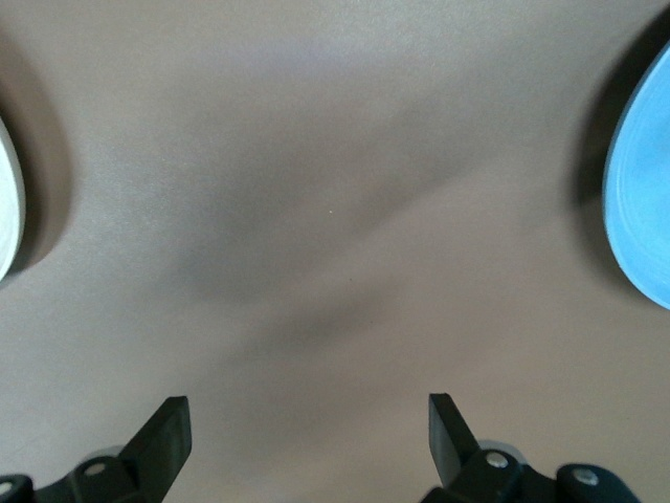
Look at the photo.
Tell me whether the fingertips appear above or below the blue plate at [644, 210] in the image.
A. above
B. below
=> B
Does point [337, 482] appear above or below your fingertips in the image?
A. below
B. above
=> A
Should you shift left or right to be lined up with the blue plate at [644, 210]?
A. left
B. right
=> B
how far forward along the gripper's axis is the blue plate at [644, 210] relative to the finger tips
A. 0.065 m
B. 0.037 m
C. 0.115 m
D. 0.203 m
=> A
